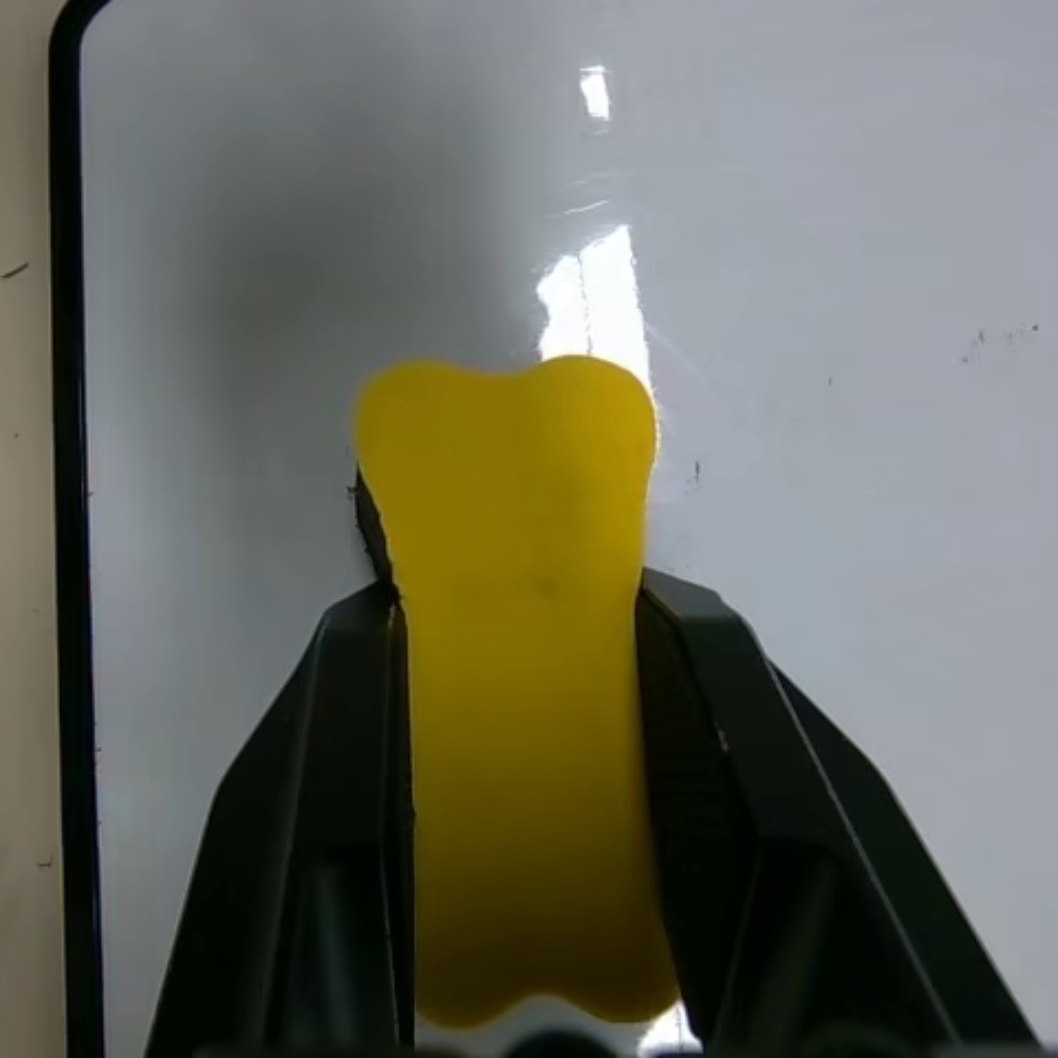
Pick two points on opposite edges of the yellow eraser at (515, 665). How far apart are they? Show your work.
Actual size ≈ 6.0 cm
Opposite edges: (504, 373), (528, 997)
Size in pixels = √((528 - 504)² + (997 - 373)²) = 624 px
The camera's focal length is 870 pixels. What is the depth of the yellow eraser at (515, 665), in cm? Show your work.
Distance = focal length · actual size / size in pixels = 870 · 6.0 / 624 = 8.4 cm
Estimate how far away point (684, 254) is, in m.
0.117
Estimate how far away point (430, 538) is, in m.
0.088
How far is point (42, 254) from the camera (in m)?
0.123
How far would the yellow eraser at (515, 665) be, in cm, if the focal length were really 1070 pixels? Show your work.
Distance = focal length · actual size / size in pixels = 1070 · 6.0 / 624 = 10.3 cm
